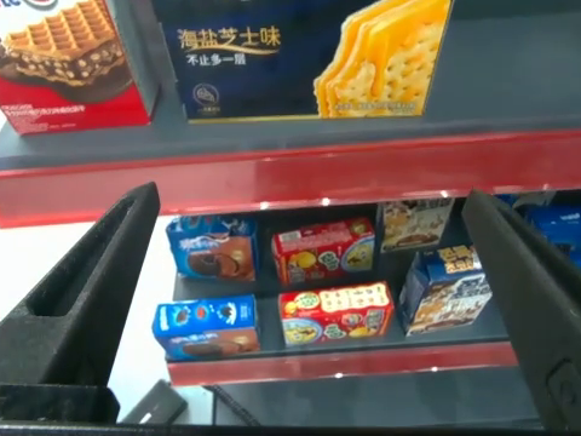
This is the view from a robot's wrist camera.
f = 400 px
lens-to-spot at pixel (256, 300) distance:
621 millimeters
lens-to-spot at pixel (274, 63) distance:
232 millimeters
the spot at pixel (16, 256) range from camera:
1417 millimeters
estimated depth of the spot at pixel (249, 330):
543 millimeters
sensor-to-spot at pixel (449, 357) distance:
585 millimeters
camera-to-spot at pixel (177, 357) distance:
570 millimeters
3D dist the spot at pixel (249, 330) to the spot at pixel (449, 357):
297 millimeters
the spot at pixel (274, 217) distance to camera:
654 millimeters
